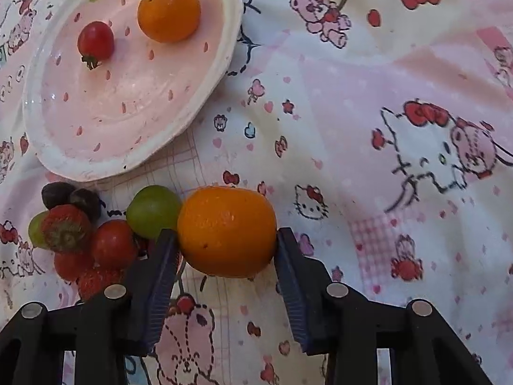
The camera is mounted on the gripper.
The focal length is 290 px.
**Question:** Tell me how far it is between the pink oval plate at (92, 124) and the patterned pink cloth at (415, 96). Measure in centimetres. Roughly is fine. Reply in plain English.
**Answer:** Looks like 21 cm.

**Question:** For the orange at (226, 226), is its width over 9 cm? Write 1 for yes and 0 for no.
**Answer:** 0

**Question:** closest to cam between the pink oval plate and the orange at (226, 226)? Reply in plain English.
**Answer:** That's the orange.

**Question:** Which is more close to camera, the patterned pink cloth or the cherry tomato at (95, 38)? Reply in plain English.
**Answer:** It's the patterned pink cloth.

